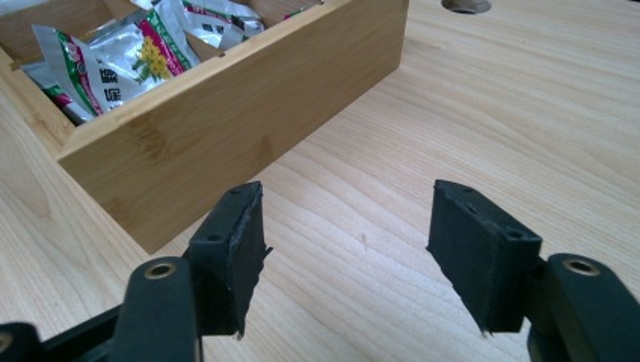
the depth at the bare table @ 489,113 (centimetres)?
22.9 centimeters
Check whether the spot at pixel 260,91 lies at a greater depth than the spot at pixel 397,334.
Yep
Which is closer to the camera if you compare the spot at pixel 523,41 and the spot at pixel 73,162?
The spot at pixel 73,162
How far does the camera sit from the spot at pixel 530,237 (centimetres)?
6.7 centimeters
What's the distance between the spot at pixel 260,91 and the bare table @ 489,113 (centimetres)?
16.1 centimeters
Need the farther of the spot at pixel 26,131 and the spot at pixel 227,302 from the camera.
The spot at pixel 26,131
